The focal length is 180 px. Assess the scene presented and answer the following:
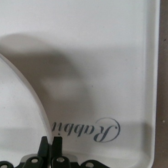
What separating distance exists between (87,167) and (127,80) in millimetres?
89

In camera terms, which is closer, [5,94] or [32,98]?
[32,98]

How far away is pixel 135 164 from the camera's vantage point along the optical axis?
179mm

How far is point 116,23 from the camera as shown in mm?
160

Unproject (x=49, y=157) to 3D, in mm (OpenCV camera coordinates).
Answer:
(-27, 57, 134)

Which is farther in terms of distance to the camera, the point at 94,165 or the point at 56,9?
the point at 56,9

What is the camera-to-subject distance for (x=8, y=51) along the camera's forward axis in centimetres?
19.0

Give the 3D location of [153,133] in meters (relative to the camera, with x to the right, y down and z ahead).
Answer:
(0.063, 0.045, 0.169)

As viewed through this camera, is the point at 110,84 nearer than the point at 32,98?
No

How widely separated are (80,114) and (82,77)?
0.129ft

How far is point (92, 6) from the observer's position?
0.162 metres

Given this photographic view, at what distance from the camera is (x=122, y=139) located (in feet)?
0.585

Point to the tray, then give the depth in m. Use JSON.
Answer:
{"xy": [98, 63], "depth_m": 0.170}

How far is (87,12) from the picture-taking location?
164 millimetres

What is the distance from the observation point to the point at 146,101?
0.166 meters

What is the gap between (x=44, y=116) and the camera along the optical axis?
14.3 cm

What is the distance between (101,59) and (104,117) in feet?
0.186

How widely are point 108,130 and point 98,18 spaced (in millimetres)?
108
